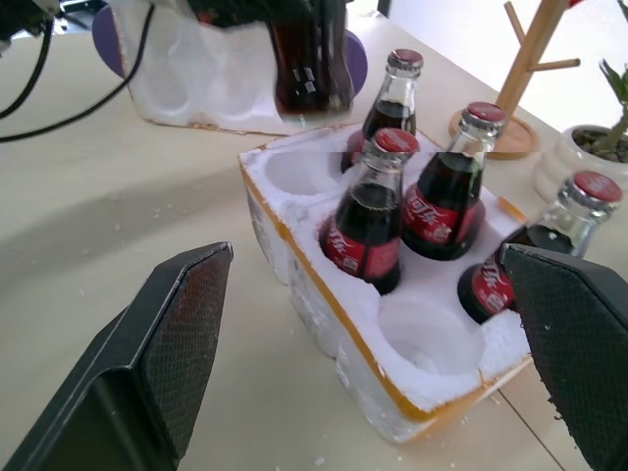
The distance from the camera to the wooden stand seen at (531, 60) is 0.504 metres.
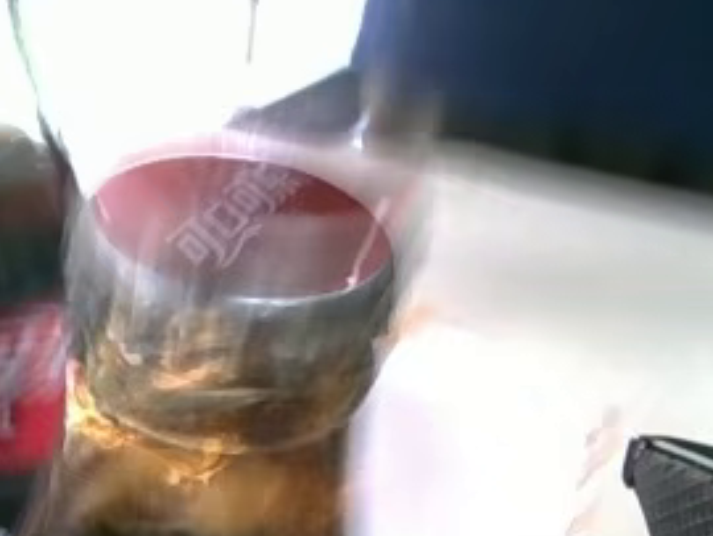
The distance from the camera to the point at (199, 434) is 0.105 metres.
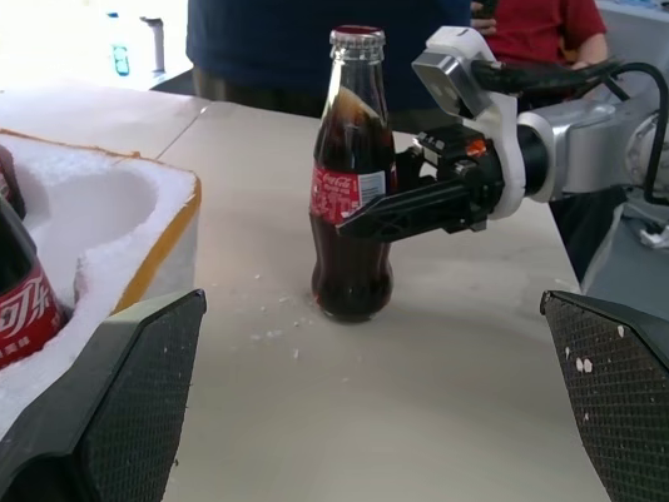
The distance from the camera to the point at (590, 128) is 0.300 metres.
